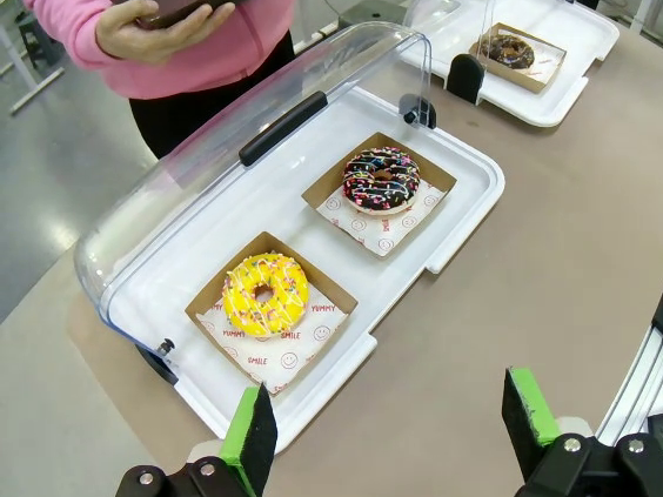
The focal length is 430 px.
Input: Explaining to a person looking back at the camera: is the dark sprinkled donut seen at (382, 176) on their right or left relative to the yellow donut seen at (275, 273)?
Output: left
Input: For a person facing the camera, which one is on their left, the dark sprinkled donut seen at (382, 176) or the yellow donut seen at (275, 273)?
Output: the dark sprinkled donut
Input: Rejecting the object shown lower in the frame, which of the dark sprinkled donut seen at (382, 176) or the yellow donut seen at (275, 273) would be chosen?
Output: the dark sprinkled donut
